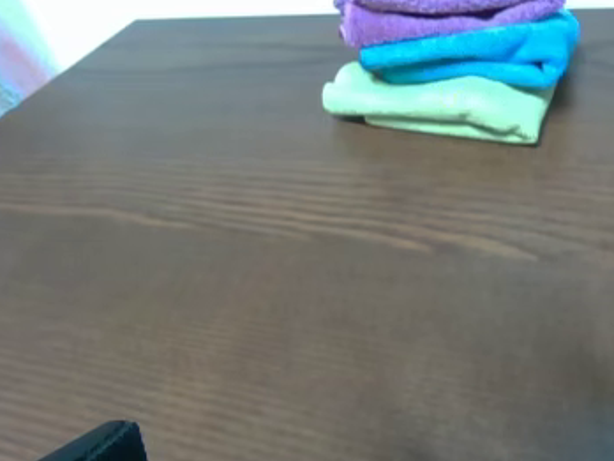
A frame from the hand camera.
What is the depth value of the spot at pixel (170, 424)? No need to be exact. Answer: 28 cm.
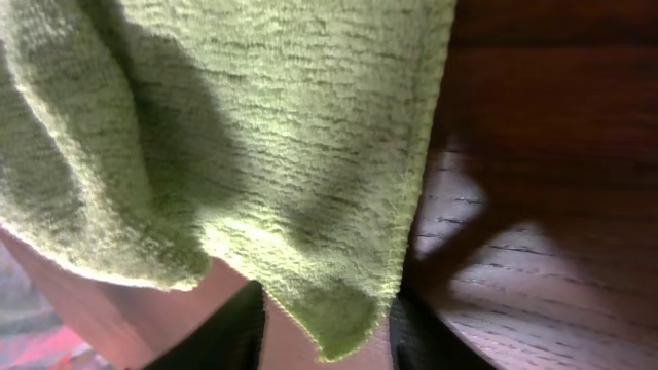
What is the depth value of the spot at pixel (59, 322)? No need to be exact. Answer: 97 cm.
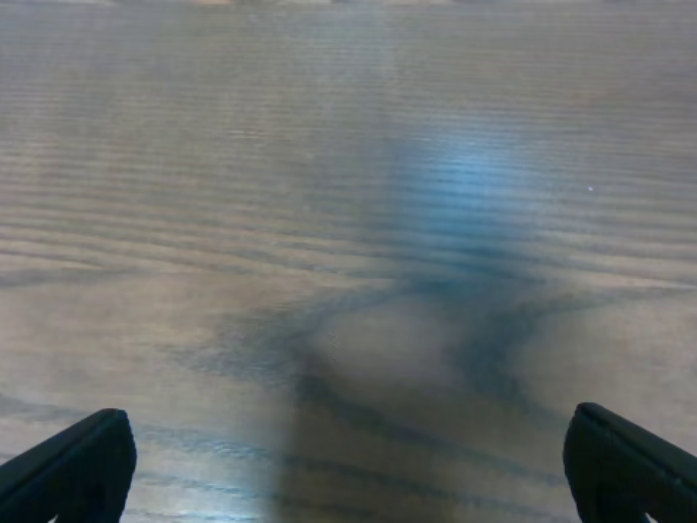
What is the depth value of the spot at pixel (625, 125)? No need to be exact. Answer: 24 cm.
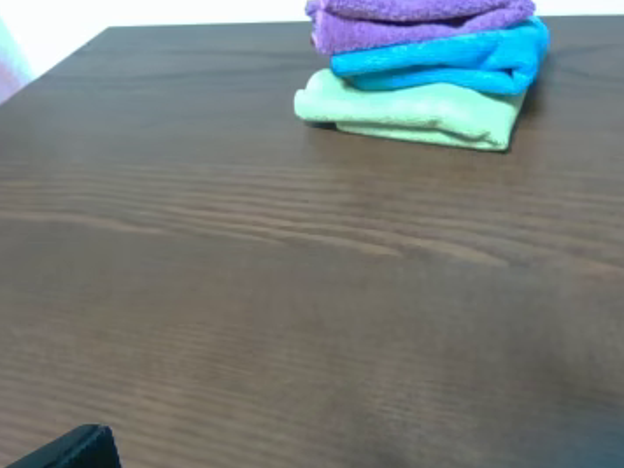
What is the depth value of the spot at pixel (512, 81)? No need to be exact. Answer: 37 cm.
